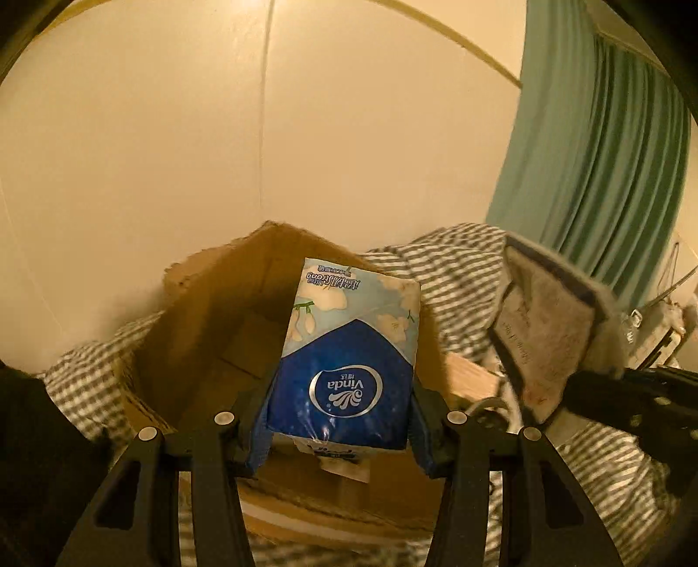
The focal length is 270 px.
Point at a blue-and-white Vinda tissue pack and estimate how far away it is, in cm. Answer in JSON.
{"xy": [343, 382], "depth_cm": 9.1}
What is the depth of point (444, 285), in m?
0.48
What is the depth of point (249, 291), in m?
0.31
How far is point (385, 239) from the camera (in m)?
0.52
